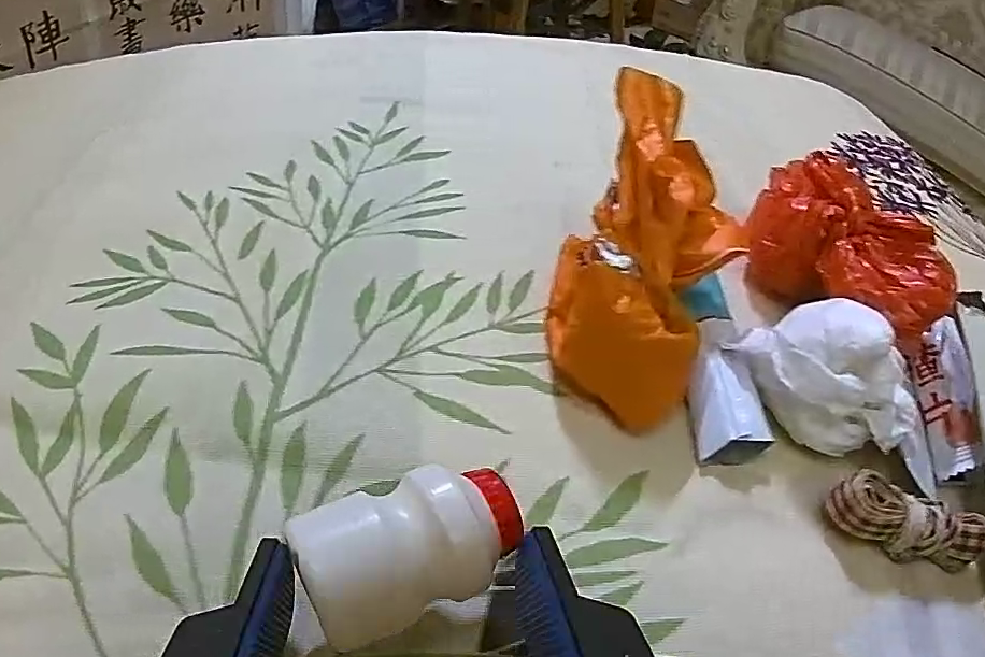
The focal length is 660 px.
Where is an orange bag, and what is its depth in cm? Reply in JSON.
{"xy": [618, 337], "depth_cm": 15.2}
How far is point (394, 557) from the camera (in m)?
0.106
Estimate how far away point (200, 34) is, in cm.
85.5
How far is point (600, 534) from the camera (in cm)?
14.7
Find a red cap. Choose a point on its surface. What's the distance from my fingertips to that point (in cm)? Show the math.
Where the fingertips would meet: pixel (401, 565), depth: about 13.1 cm
Red cap: pixel (493, 487), depth: about 11.6 cm
Ahead = object depth - fingertip depth = 11.6 - 13.1 = -1.5 cm
Right of the fingertips: about 1.6 cm
Down from the fingertips: about -1.8 cm
Straight-line distance = sqrt(ahead^2 + right^2 + down^2) = sqrt((-1.5)^2 + 1.6^2 + (-1.8)^2) = 2.8 cm
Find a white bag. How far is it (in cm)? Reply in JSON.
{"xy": [827, 371], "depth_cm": 14.1}
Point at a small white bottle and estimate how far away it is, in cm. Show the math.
Location: (373, 560)
Edges: (306, 592), (517, 503)
Apparent size = sqrt((517 - 306)^2 + (592 - 503)^2) = 229 px
Actual size: about 4.0 cm
Depth = focal length * actual size / apparent size = 660 * 4.0 / 229 = 11.5 cm
